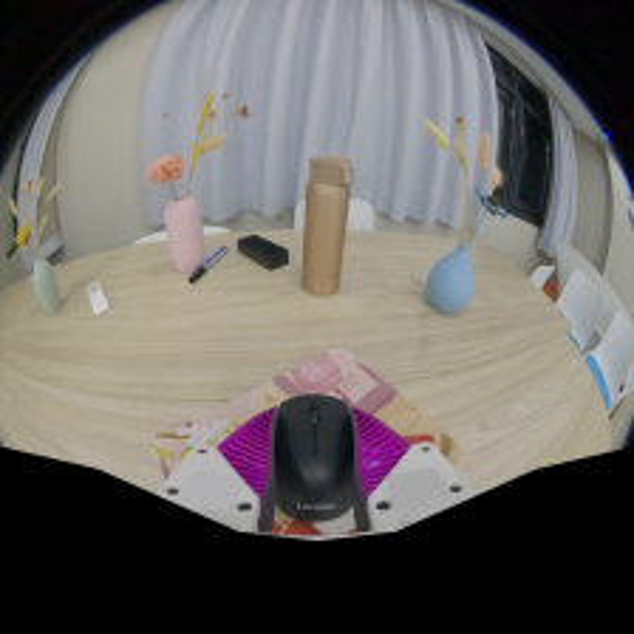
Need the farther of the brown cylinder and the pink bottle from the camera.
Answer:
The pink bottle.
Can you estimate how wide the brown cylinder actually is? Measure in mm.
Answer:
56 millimetres.
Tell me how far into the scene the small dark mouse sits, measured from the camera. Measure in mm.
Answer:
99 millimetres.
